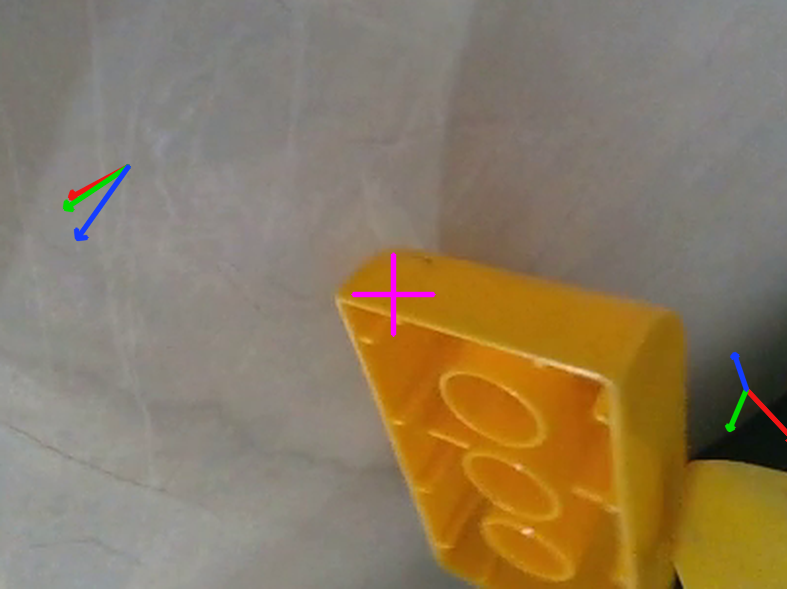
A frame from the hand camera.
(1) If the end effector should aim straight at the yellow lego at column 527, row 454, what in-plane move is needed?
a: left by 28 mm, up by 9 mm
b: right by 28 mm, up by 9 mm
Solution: b
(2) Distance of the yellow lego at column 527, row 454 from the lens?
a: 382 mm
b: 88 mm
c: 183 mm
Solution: b
